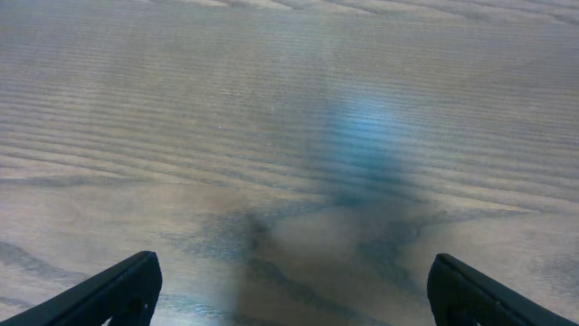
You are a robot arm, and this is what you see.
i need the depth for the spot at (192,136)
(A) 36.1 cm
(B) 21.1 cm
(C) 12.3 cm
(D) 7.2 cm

(B) 21.1 cm

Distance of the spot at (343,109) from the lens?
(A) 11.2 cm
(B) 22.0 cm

(B) 22.0 cm

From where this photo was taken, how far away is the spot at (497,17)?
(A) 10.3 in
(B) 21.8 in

(A) 10.3 in

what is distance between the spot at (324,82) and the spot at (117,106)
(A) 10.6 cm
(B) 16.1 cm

(B) 16.1 cm

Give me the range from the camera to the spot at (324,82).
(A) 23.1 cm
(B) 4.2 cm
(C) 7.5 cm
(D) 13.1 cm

(A) 23.1 cm

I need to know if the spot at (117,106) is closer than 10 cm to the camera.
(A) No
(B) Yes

(A) No

